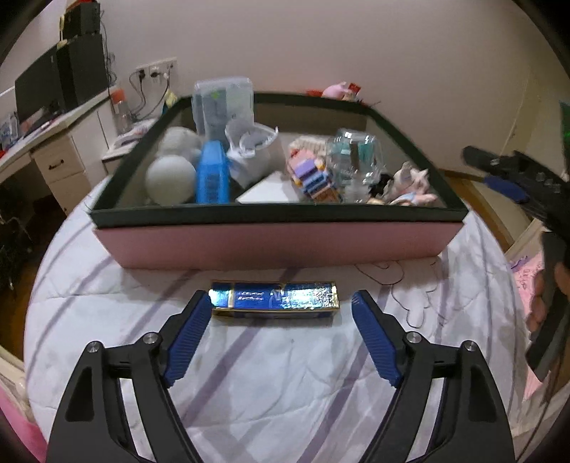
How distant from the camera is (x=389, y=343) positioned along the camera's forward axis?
6.8cm

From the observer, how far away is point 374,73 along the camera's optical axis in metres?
1.013

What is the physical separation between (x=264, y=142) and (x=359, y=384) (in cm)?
19.1

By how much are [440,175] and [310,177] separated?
0.426 feet

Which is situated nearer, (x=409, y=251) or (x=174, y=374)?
(x=174, y=374)

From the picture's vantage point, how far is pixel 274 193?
16.4 cm

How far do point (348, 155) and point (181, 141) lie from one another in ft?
0.458

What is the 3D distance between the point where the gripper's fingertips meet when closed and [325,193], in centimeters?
7.4

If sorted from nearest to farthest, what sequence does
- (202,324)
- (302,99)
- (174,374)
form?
1. (174,374)
2. (202,324)
3. (302,99)

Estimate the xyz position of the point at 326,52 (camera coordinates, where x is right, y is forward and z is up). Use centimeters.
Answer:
(26.3, 90.2, 102.8)

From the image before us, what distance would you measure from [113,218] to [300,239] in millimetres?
116

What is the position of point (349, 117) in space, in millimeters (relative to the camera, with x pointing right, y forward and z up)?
(104, 284, 174)

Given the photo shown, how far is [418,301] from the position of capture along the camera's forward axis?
0.140 meters

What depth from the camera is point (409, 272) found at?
15.7cm

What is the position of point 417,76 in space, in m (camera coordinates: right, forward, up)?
(0.968, 1.005, 1.110)

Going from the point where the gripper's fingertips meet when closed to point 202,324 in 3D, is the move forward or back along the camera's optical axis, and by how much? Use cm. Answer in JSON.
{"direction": "back", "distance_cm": 3.4}

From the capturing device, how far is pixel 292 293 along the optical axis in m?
0.129

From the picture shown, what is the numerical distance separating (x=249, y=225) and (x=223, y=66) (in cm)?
121.6

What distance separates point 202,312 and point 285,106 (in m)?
0.282

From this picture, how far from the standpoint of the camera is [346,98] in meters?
1.068

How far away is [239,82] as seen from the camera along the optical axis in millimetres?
167

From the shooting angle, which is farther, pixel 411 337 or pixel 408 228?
pixel 408 228

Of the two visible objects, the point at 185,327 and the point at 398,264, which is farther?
the point at 398,264

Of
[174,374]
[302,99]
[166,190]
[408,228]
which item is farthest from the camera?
[302,99]

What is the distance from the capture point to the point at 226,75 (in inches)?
36.95

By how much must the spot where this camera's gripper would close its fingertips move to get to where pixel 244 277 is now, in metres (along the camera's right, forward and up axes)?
(-0.024, 0.016, 0.005)

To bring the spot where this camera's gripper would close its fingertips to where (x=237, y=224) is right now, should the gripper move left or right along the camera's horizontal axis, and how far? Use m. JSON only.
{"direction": "left", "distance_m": 0.022}
